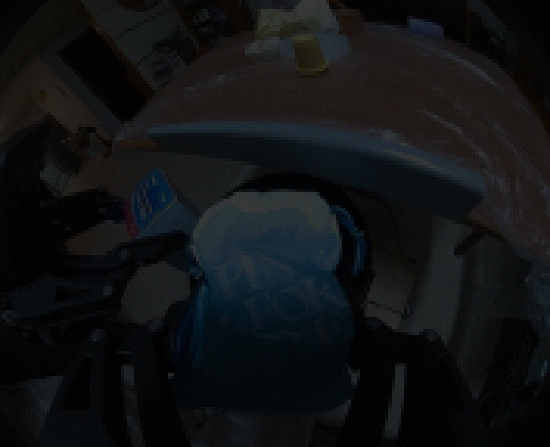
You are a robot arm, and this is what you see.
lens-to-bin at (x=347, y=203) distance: 23.1 cm.
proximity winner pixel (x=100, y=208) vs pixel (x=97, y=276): Pixel (x=97, y=276).
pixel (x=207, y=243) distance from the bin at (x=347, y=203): 18.2 cm.
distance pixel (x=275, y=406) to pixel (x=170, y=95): 41.2 cm.
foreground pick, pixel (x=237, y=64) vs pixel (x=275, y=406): Pixel (x=275, y=406).
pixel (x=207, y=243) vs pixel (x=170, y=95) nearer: Pixel (x=207, y=243).
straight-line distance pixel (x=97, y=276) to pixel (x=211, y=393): 9.7 cm.
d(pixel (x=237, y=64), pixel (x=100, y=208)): 28.3 cm.
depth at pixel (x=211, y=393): 6.1 cm.
